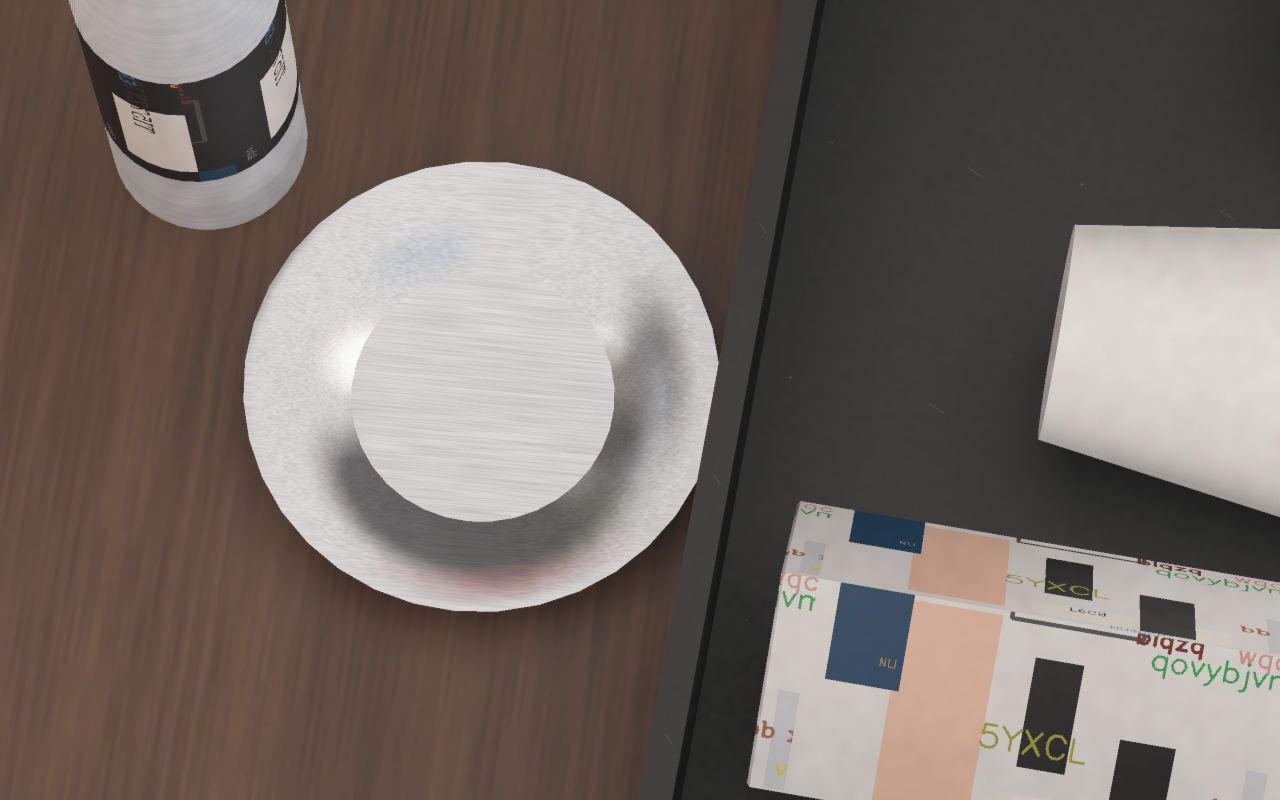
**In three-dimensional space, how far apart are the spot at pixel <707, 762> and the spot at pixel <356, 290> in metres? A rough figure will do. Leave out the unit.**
0.2

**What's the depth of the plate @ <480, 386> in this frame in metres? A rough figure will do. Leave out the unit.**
1.4

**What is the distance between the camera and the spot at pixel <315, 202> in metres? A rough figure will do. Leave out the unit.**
1.4

